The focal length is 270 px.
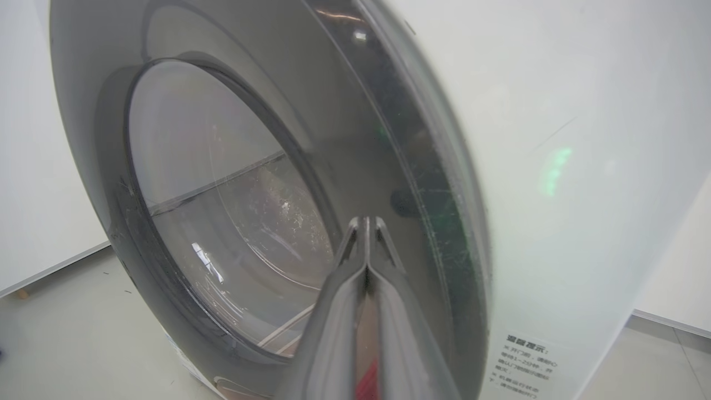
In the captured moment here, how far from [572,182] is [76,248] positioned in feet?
3.770

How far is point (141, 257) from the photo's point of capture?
0.307 m

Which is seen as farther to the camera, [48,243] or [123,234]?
[48,243]

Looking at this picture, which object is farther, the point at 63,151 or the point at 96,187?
the point at 63,151

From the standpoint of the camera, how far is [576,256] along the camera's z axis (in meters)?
0.115

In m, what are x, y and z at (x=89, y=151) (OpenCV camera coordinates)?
(-0.260, -0.065, 0.260)

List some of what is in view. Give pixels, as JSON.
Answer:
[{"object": "washing machine door", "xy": [400, 167]}]

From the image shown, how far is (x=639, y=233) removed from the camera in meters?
0.101

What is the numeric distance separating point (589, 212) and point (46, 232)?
111.7cm

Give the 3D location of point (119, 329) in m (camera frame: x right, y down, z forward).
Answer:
(-0.579, 0.279, 0.651)

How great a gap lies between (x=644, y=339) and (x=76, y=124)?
3.718 ft

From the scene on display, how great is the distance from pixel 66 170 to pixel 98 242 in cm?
24.0

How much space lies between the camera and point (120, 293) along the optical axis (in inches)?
29.88

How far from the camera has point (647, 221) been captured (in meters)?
0.098

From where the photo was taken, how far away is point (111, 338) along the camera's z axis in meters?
0.629

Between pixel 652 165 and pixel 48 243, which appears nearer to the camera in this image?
pixel 652 165

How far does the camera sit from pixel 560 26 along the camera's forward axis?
9.0cm

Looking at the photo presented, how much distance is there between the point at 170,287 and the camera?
1.037 feet
